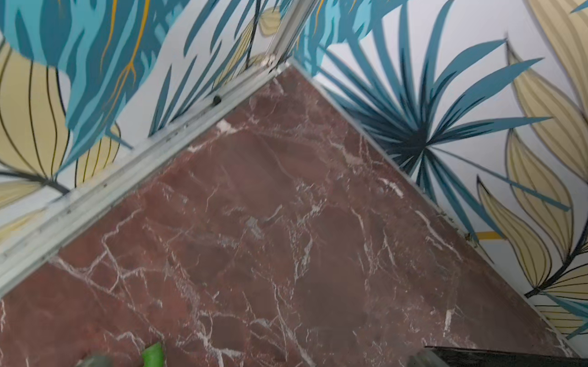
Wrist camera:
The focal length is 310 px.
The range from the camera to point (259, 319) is 37.6 centimetres.
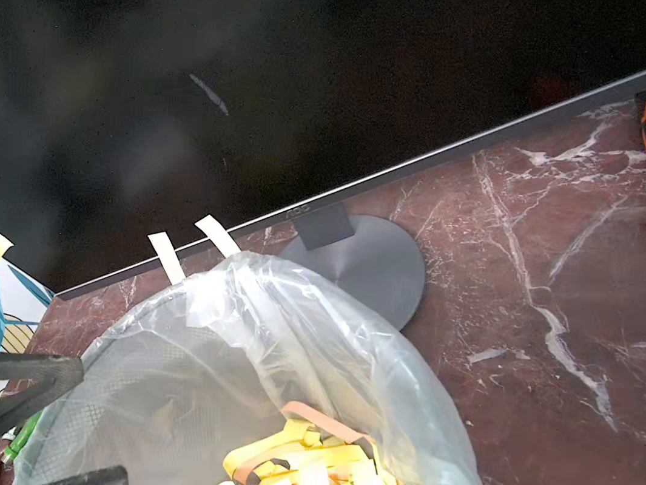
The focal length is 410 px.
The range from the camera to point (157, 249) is 39.9 centimetres.
